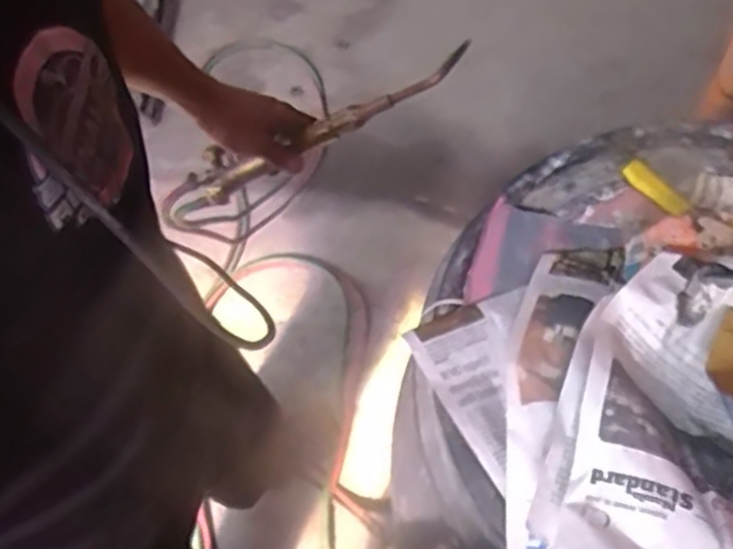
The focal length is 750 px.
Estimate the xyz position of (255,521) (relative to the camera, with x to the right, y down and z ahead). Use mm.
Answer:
(-193, 431, 1311)

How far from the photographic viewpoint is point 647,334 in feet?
1.49

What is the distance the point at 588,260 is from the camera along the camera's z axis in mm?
549

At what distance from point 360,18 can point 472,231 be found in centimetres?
179.0

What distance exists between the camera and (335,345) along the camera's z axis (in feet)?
5.11

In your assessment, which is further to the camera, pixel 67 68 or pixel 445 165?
pixel 445 165

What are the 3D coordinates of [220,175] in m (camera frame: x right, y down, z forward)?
(-0.161, -0.109, 0.832)

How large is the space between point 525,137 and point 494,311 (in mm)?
1639

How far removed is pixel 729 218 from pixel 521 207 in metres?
0.14

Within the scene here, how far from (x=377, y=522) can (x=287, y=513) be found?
0.547 ft

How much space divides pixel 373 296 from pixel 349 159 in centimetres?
53.9

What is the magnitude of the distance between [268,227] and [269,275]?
14.4 cm

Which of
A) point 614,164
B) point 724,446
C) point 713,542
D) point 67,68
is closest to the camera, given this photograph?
point 67,68

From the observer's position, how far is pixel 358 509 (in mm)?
1311

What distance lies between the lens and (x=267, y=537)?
130.4 cm

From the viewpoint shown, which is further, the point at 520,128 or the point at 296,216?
the point at 520,128

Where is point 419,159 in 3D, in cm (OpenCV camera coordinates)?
(14.0, -30.4, 199.4)

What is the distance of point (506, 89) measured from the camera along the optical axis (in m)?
2.15

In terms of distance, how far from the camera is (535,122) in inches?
83.67

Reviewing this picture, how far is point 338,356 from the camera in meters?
1.53

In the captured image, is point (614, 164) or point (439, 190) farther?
point (439, 190)

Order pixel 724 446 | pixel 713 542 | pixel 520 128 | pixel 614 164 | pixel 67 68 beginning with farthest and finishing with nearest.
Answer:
1. pixel 520 128
2. pixel 614 164
3. pixel 724 446
4. pixel 713 542
5. pixel 67 68

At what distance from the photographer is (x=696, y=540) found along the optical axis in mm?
359
